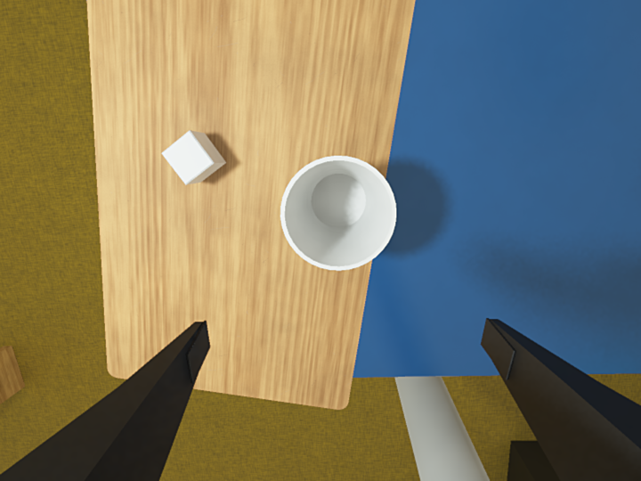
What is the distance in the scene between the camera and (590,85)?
288 mm

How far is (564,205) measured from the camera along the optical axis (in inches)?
12.37

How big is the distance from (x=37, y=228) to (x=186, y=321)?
1.03 m

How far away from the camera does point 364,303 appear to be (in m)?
0.35

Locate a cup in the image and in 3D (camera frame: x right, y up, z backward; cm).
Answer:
(338,213), at (1.8, 2.7, -32.5)

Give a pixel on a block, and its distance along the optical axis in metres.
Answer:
(193,157), 0.290 metres

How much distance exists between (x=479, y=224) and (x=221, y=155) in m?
0.27

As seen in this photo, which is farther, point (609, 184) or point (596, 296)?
point (596, 296)

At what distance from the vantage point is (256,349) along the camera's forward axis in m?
0.37

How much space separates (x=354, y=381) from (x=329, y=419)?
7.30 inches

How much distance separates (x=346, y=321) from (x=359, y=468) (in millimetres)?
1153

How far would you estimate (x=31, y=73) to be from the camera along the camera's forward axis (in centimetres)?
93.1

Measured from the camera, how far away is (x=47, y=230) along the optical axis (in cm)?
104.8

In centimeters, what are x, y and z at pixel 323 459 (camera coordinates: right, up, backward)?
(1.2, -82.1, -120.8)

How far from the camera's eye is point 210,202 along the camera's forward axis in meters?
0.33

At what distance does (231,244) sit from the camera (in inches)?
13.55

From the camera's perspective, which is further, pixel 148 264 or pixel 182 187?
pixel 148 264

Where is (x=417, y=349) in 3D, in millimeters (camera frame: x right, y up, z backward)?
(109, -123, -362)
